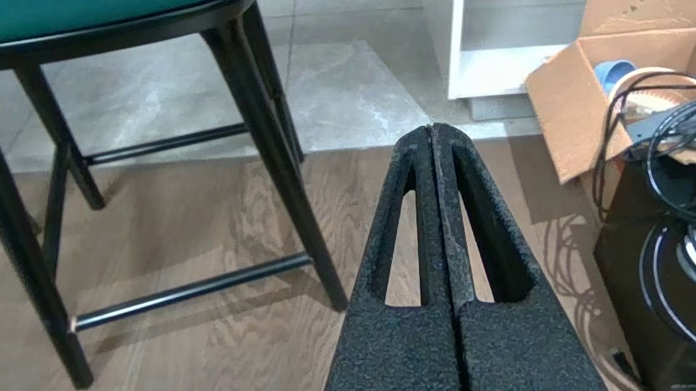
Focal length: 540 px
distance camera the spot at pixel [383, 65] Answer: About 134.3 cm from the camera.
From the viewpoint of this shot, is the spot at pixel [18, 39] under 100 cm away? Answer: Yes.
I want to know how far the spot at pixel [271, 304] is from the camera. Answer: Its depth is about 89.9 cm.
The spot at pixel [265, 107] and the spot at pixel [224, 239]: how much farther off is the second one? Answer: Something like 37.6 cm.
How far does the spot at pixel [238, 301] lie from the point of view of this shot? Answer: It's roughly 91.1 cm from the lens.
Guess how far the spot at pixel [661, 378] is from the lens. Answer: It's 69.5 cm away.
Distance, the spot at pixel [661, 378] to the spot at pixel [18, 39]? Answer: Roughly 81.4 cm in a straight line.
